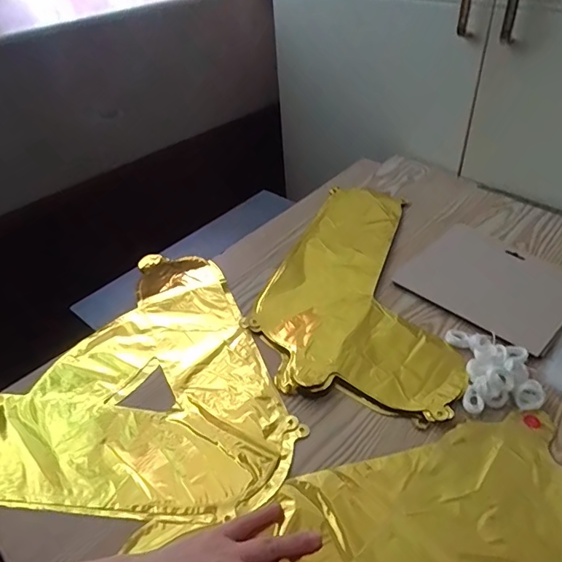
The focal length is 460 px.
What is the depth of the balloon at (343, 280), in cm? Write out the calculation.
Edges: (362, 188), (364, 403)
True span ≈ 28.8 cm
Span in the image = √((364 - 362)² + (403 - 188)²) = 215 px
Distance from the camera = focal length × true span / span in the image = 460 × 28.8 / 215 = 61.6 cm
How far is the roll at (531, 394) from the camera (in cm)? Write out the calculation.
Edges: (529, 378), (529, 410)
True span ≈ 3.2 cm
Span in the image = 410 - 378 = 32 px
Distance from the camera = focal length × true span / span in the image = 460 × 3.2 / 32 = 46.0 cm
